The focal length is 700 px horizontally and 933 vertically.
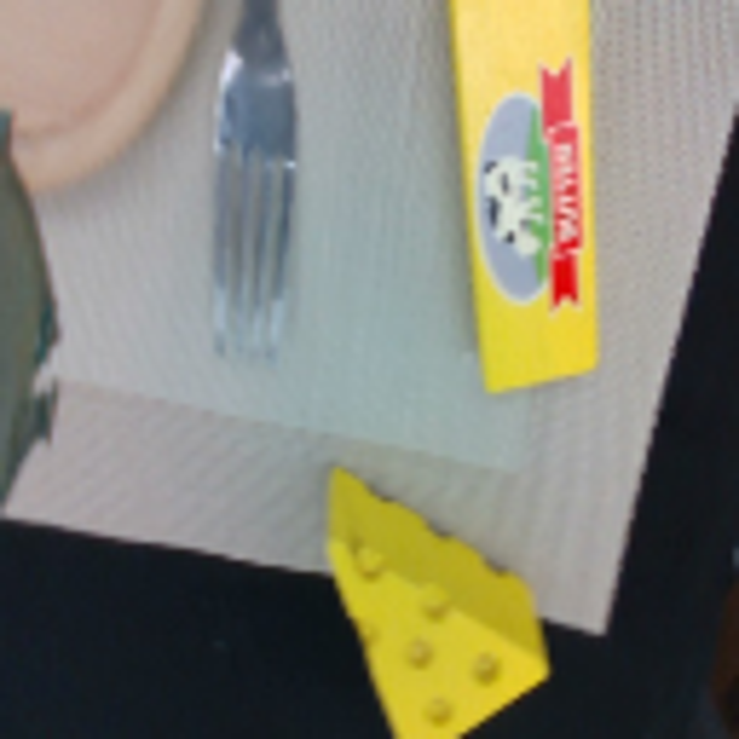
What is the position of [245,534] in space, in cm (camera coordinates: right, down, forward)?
(-4.4, 4.2, 25.0)

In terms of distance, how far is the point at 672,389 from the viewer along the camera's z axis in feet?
0.784

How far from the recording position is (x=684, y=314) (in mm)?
231

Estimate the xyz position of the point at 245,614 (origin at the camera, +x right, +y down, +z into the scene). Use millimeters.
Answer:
(-46, 66, 261)

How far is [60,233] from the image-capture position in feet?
0.710

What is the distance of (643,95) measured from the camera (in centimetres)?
21.2

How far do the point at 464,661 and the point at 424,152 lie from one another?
0.416ft

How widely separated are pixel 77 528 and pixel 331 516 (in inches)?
3.56

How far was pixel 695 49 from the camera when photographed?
209 mm

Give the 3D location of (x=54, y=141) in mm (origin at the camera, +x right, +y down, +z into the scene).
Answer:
(-86, -48, 194)

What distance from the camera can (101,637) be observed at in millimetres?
260

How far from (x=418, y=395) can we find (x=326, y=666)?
9.0 cm

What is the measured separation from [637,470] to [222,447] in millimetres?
144

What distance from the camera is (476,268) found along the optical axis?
0.217 m

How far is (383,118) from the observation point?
21.2 centimetres

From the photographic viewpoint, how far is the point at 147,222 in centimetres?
21.6

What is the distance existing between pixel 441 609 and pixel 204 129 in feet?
0.447

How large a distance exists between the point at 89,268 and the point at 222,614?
105mm
